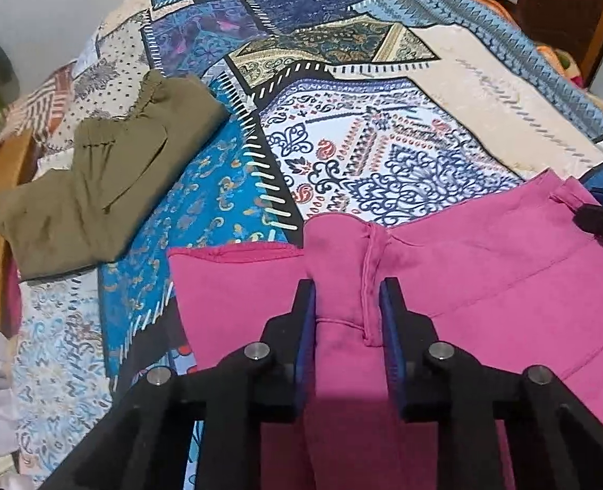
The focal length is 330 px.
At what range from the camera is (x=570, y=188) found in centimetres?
15.0

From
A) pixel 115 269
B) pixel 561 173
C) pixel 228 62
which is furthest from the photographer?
pixel 228 62

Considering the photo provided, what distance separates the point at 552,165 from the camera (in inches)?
8.52

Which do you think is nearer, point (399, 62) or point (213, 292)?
point (213, 292)

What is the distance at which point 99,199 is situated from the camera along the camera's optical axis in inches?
13.06

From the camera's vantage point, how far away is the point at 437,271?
0.137 m

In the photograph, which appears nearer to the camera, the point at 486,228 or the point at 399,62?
the point at 486,228

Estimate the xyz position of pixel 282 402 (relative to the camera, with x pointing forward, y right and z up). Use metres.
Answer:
(0.071, -0.006, -0.037)

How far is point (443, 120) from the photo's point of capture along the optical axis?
24.4 centimetres

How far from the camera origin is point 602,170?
21.0 cm

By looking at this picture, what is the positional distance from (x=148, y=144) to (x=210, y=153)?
0.117 meters

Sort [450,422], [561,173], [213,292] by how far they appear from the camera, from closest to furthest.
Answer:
[450,422] < [213,292] < [561,173]

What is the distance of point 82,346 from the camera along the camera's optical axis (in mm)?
234

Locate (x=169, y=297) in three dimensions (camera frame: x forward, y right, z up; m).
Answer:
(0.177, -0.077, -0.031)

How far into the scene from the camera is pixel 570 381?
0.319 feet

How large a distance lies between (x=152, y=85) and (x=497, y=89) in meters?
0.425

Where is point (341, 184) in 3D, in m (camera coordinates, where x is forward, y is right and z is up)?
(0.204, 0.026, 0.038)

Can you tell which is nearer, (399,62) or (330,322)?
(330,322)

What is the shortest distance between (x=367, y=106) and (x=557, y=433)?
0.252m

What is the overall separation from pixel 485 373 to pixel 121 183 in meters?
0.371

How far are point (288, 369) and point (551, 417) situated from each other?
65 millimetres

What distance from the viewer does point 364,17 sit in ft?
1.308

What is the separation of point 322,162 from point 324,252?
10.0 cm
